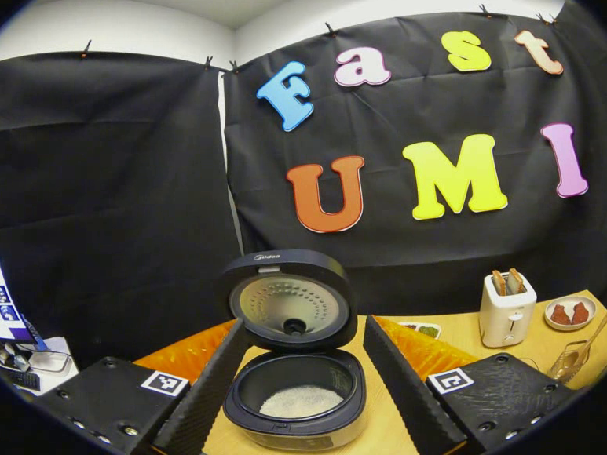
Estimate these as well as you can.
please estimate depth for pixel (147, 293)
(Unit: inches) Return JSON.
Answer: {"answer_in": 30.4}
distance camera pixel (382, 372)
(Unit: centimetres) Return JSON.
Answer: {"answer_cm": 10.5}
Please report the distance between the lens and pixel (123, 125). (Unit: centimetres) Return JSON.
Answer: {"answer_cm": 70.0}
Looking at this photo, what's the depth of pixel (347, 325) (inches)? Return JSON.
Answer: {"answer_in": 14.4}
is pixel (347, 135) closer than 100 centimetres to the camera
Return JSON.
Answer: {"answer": true}
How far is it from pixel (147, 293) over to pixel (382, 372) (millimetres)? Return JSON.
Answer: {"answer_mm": 933}
